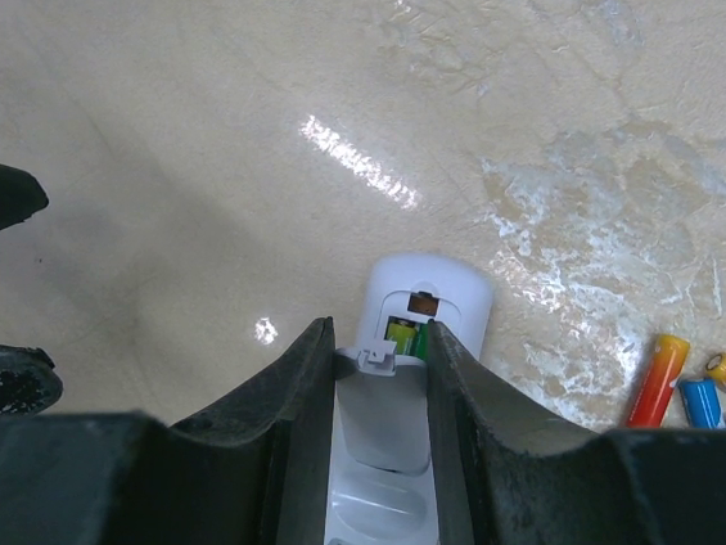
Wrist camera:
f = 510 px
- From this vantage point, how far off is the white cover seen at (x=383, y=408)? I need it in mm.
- roughly 155 mm
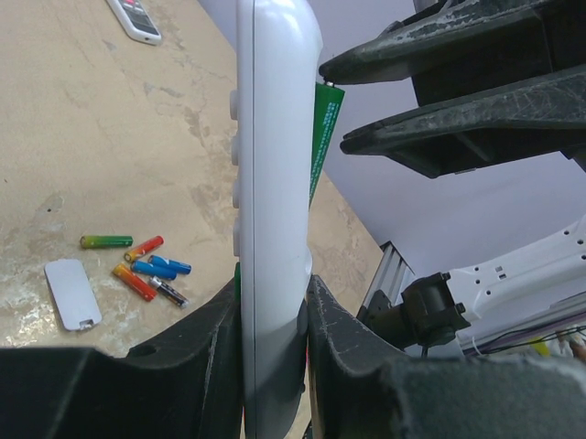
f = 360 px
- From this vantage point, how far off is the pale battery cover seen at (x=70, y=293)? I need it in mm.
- roughly 279 mm
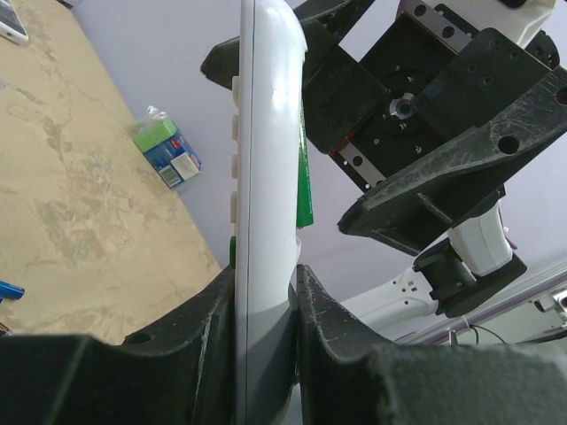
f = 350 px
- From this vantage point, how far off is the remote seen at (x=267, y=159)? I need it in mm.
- roughly 92 mm
